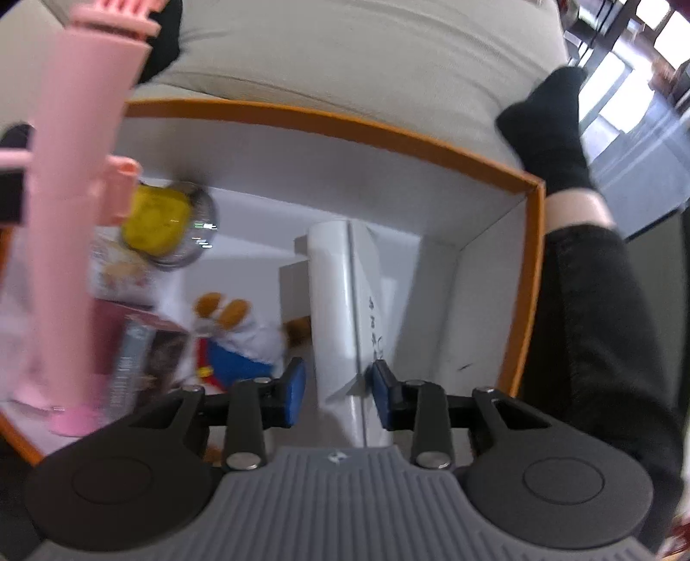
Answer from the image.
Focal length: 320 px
**Please report the distance between the lens and point x=137, y=232. Tell me briefly.**
Around 203 mm.

**Point to any box.**
x=528, y=276

**Find the plush toy and give the pixel.**
x=229, y=341

